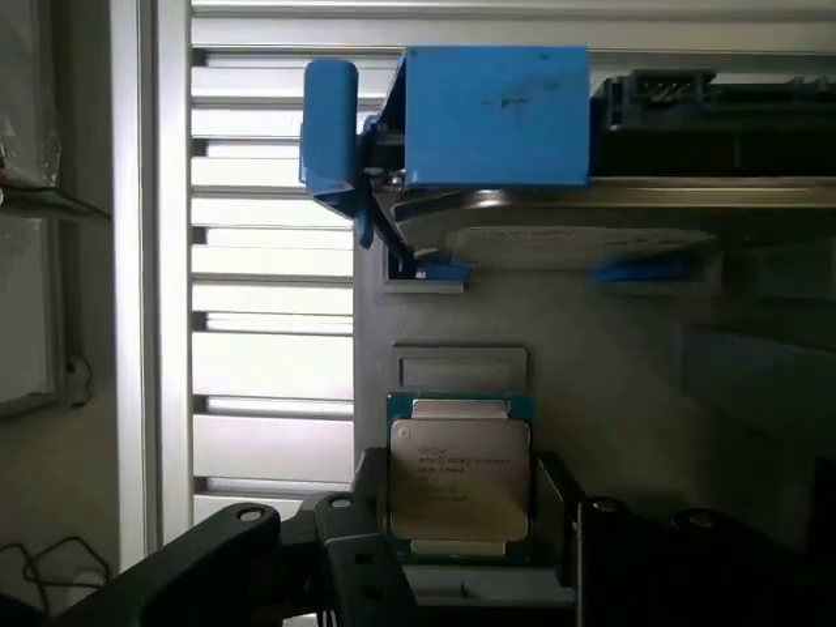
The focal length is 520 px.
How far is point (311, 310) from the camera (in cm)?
23.7
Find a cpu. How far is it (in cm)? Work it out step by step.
Location: (461, 481)
Endpoints: (456, 560), (462, 399)
Size in pixels = sqrt((462 - 456)^2 + (560 - 399)^2) = 161 px
Actual size: about 4.6 cm
Depth = focal length * actual size / size in pixels = 520 * 4.6 / 161 = 14.9 cm
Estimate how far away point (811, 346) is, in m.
0.146
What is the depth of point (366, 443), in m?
0.233
